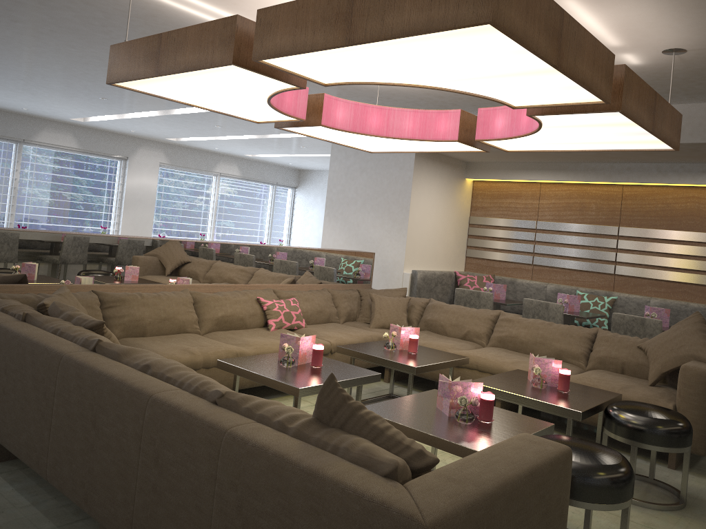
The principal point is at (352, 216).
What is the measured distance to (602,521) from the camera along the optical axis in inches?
109

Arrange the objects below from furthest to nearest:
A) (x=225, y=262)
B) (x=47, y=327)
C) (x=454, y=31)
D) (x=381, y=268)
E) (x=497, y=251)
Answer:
(x=497, y=251), (x=381, y=268), (x=225, y=262), (x=47, y=327), (x=454, y=31)

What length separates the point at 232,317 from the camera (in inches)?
172

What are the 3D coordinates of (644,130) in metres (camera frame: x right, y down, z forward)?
(1.58, -0.47, 3.29)

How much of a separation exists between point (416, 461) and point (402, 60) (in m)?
1.52

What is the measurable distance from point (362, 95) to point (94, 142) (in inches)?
257

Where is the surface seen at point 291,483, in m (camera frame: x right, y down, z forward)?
(-0.15, 0.65, 1.49)

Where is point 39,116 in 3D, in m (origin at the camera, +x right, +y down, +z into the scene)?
(-4.92, -1.58, 9.58)

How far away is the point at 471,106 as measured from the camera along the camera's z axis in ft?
19.1

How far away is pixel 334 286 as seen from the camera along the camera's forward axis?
226 inches

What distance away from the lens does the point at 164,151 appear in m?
11.5

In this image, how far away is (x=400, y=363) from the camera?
3.81m

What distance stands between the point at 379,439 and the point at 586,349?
323 centimetres

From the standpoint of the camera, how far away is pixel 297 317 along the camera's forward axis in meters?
4.77

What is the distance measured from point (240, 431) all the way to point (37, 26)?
413 centimetres

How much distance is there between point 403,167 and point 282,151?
467cm

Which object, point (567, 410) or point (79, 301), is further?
point (79, 301)

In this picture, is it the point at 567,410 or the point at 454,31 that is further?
the point at 567,410

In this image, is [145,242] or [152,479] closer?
[152,479]

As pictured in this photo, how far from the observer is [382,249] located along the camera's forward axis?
678 centimetres

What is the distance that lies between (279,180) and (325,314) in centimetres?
893

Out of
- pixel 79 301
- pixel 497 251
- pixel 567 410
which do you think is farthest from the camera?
pixel 497 251

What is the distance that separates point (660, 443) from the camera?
2.98m
